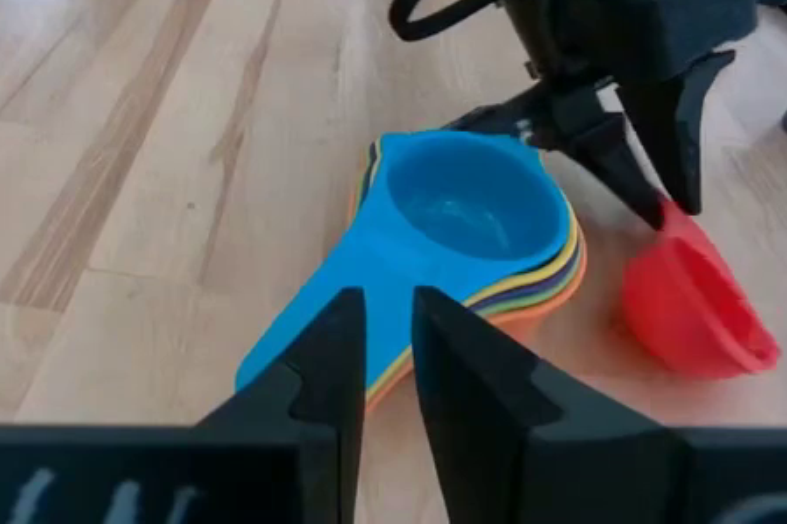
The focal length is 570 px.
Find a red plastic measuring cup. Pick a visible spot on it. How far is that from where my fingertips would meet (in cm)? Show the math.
Where the fingertips would meet: pixel (387, 308), depth ≈ 10.9 cm
Red plastic measuring cup: pixel (694, 314), depth ≈ 20.9 cm
Ahead = object depth − fingertip depth = 20.9 − 10.9 = 10.0 cm
Right of the fingertips ≈ 12.4 cm
Down from the fingertips ≈ 2.0 cm
Straight-line distance = √(ahead² + right² + down²) = √(10.0² + 12.4² + 2.0²) = 16.1 cm
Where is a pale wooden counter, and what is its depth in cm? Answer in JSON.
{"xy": [30, 156], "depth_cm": 25.9}
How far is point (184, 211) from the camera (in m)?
0.25
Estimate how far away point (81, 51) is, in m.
0.32
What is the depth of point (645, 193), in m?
0.28
